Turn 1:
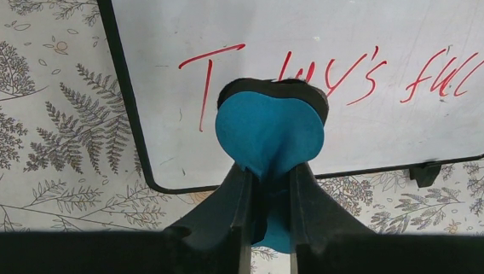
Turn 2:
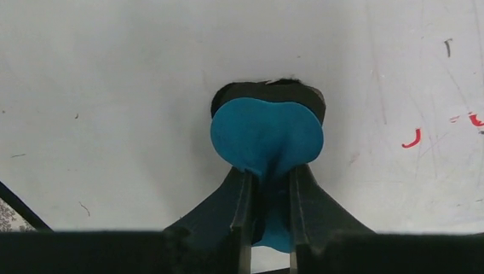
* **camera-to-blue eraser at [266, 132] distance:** 111 millimeters.
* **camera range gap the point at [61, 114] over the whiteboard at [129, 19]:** 29 millimeters.
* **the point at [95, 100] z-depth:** 142 millimeters.
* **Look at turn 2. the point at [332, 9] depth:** 111 millimeters.
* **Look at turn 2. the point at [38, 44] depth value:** 128 millimeters.
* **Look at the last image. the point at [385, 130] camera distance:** 144 millimeters.
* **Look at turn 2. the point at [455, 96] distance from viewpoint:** 130 millimeters.
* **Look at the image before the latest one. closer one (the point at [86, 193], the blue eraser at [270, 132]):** The blue eraser at [270, 132].
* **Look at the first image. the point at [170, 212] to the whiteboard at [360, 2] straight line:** 214 millimeters.
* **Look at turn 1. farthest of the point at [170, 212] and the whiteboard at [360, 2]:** The point at [170, 212].
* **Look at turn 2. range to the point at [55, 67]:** 134 millimeters.
